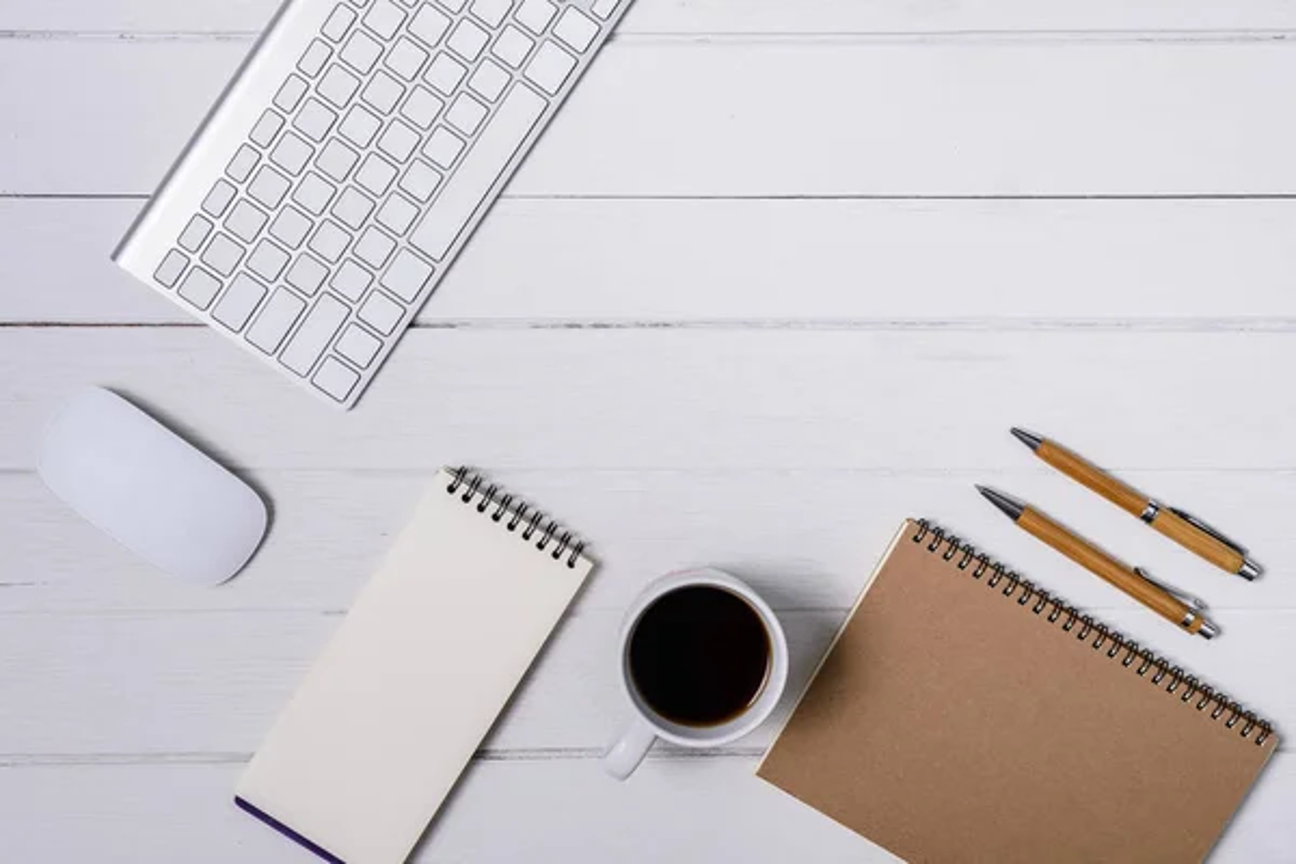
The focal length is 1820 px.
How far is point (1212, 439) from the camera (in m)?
0.878
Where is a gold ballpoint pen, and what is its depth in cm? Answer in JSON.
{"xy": [1145, 508], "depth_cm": 86.5}
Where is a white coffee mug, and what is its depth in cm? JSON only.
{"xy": [670, 729], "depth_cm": 81.6}
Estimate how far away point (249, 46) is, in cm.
84.7
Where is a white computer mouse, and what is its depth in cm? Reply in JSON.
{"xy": [150, 489], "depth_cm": 83.5}
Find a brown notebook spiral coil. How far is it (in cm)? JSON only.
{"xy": [1096, 631], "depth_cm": 87.3}
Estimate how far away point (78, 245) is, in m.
0.855
